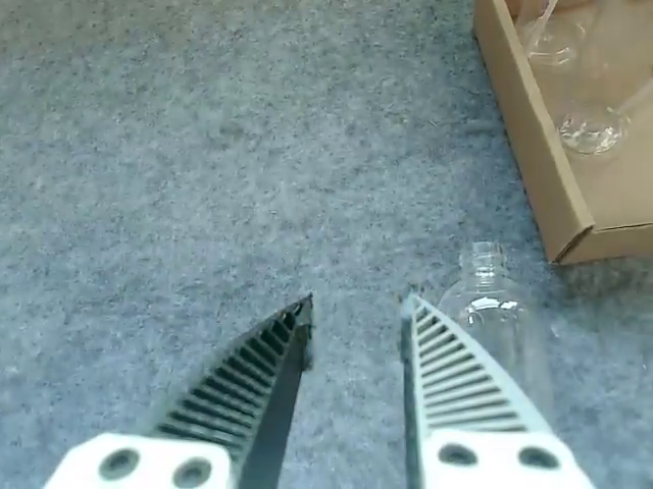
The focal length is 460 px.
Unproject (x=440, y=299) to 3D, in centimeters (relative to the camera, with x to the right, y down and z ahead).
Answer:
(5.3, 2.6, 21.4)

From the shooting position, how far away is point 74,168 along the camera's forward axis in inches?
10.77

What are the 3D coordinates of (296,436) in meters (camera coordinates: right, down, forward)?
(-0.013, 0.085, 0.202)

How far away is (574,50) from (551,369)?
0.170 meters

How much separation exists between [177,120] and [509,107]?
0.185m

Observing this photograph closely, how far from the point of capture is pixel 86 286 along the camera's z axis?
245 millimetres

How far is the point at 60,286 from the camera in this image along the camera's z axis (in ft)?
0.812

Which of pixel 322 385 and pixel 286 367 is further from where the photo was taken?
pixel 322 385

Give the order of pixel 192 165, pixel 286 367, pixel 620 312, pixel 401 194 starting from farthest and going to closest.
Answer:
pixel 192 165
pixel 401 194
pixel 620 312
pixel 286 367

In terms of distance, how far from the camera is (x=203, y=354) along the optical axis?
0.222 metres

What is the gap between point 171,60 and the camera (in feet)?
0.958

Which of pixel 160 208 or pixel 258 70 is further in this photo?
pixel 258 70

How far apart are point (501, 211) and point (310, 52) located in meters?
0.147

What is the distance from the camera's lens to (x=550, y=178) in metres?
0.192

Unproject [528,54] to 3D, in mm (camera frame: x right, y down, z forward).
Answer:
(108, -101, 248)

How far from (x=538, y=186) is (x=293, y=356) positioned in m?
0.148

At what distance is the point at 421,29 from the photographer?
271 millimetres

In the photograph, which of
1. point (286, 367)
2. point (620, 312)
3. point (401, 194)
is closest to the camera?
point (286, 367)

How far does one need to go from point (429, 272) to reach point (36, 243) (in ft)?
0.708

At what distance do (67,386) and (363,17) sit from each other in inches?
10.28

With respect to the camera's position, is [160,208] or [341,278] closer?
[341,278]

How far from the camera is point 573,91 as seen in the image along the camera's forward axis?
0.239 meters

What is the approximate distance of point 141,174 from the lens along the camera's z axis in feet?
0.869
